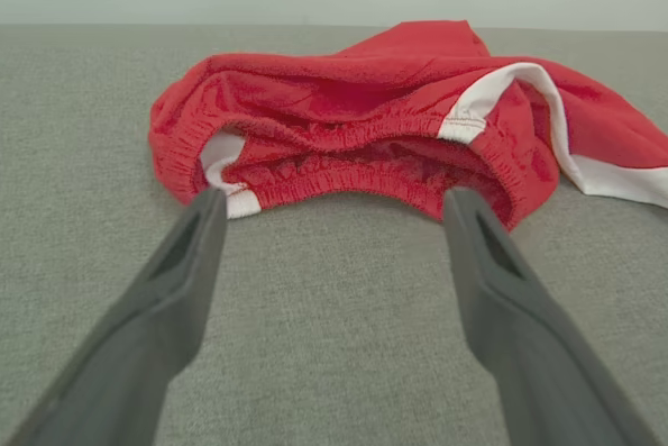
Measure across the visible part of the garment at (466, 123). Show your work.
True span ≈ 28.1 cm
Edge pixels: (151, 112), (660, 131)
Span in the image = √((660 − 151)² + (131 − 112)²) = 509 px
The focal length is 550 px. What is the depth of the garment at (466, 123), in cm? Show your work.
Distance from the camera = focal length × true span ÷ span in the image = 550 × 28.1 ÷ 509 = 30.4 cm
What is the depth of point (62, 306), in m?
0.218
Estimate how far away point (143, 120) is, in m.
0.313
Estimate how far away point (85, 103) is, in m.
0.321
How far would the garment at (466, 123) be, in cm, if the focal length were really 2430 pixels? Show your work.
Distance from the camera = focal length × true span ÷ span in the image = 2430 × 28.1 ÷ 509 = 134.2 cm
